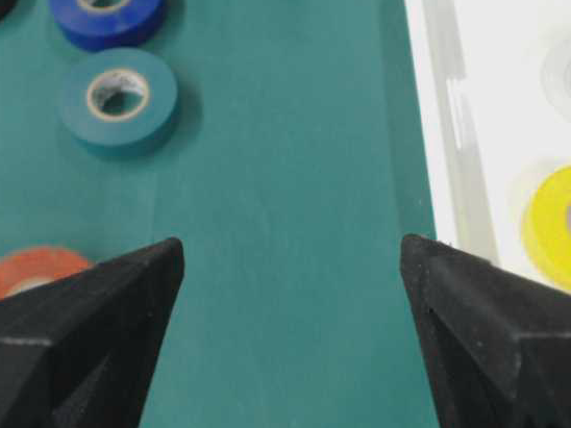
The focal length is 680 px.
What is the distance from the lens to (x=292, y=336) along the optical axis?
1.171ft

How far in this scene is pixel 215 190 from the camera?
0.396 meters

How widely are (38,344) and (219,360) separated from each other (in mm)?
268

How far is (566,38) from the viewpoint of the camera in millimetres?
436

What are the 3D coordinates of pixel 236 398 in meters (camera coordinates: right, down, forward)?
(-0.025, 0.094, 0.344)

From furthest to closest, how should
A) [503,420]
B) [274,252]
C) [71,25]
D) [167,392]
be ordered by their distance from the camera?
[71,25], [274,252], [167,392], [503,420]

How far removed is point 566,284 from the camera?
0.357 meters

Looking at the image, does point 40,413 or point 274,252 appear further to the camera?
point 274,252

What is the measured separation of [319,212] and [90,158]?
0.140 meters

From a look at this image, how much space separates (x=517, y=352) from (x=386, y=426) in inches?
10.36

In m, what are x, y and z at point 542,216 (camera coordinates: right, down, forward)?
(0.138, 0.001, 0.361)

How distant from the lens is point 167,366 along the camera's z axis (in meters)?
0.352

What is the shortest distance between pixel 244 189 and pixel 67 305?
0.292 meters

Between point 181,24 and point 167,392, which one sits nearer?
point 167,392

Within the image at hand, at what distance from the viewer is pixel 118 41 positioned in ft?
1.402

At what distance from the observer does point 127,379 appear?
126 millimetres

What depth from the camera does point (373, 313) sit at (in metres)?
0.361

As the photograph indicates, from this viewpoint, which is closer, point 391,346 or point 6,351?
point 6,351

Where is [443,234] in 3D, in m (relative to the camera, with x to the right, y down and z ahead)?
(0.079, 0.010, 0.339)

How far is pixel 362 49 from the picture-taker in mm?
436

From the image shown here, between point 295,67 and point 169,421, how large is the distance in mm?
227

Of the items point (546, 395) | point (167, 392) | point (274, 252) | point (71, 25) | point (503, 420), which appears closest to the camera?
point (546, 395)
